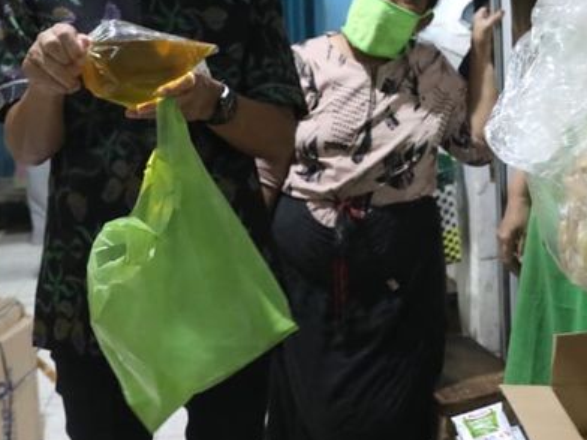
* **straight-line distance the green plastic bag at x=178, y=285 to the plastic bag of cooking oil at x=137, y=62 (meters):** 0.31
* **depth to the plastic bag of cooking oil at x=137, y=62 (meters):** 1.70
* **the green plastic bag at x=178, y=285 longest visible dimension (meters):** 0.41
* **the green plastic bag at x=178, y=285 width across (meters):** 0.26
* **gripper opening for the plastic bag of cooking oil at x=137, y=62 (meters):** 0.11
* **distance camera to the green plastic bag at x=178, y=285 (meters):** 1.75
